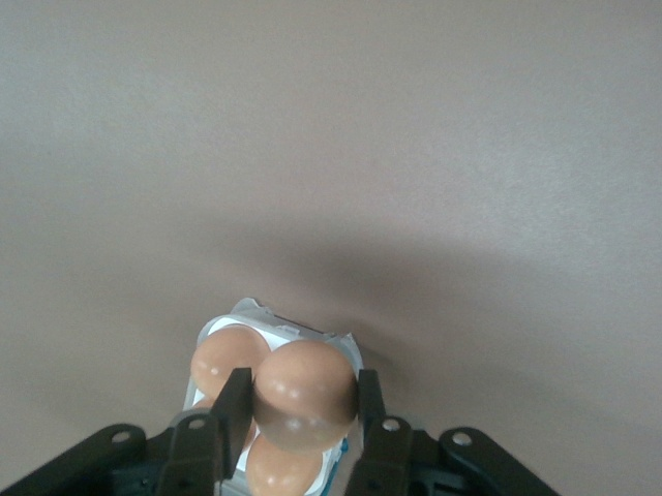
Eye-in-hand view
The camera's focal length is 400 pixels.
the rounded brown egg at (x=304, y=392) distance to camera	14 cm
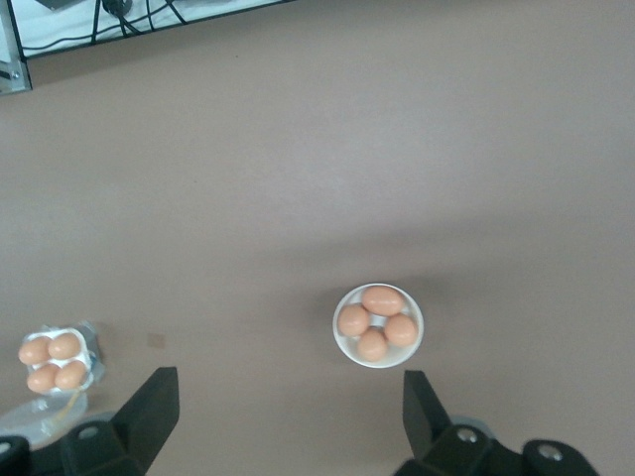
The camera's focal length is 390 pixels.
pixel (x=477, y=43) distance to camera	51 cm
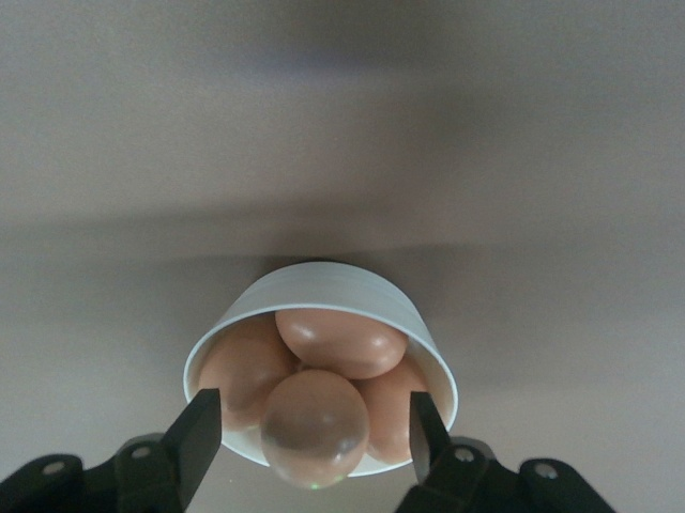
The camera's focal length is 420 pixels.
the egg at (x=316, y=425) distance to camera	15 cm
